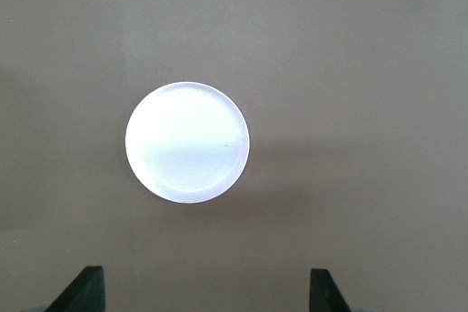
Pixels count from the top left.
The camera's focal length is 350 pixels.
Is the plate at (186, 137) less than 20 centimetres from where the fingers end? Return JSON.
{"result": false}
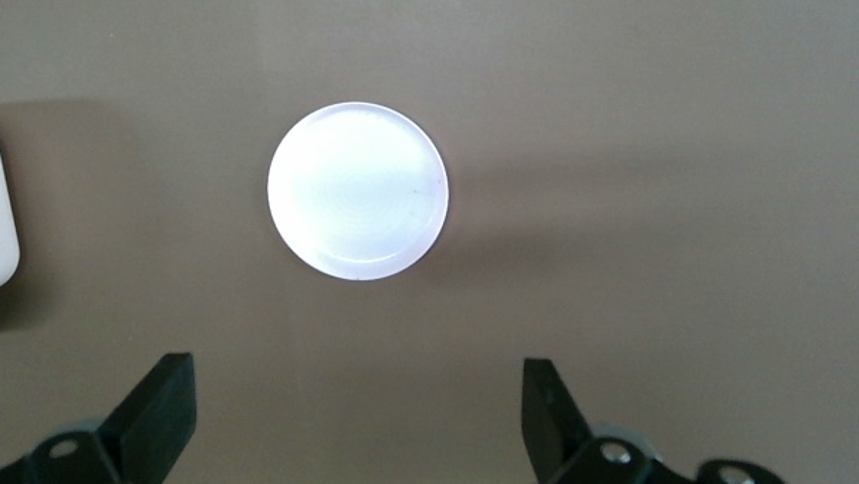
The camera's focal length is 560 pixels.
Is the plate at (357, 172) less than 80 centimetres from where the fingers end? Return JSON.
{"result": true}
